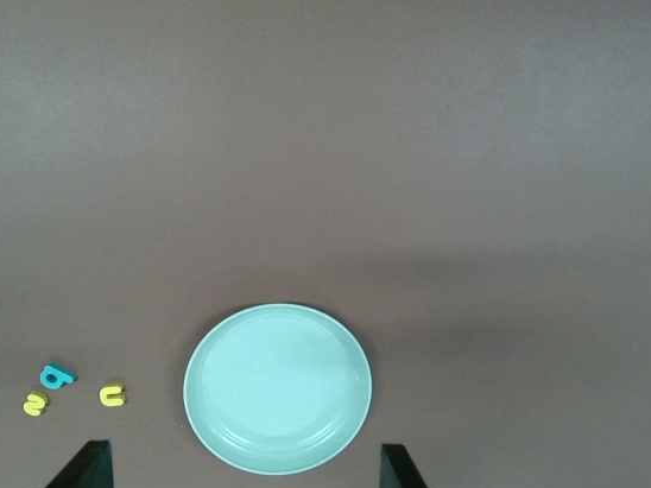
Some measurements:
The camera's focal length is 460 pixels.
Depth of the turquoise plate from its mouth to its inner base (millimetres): 21
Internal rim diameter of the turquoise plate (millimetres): 188
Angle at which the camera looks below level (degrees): 78
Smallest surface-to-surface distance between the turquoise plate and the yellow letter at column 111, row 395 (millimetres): 71
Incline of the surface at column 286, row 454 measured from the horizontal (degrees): 31
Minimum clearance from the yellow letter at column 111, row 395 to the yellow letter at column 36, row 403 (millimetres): 59
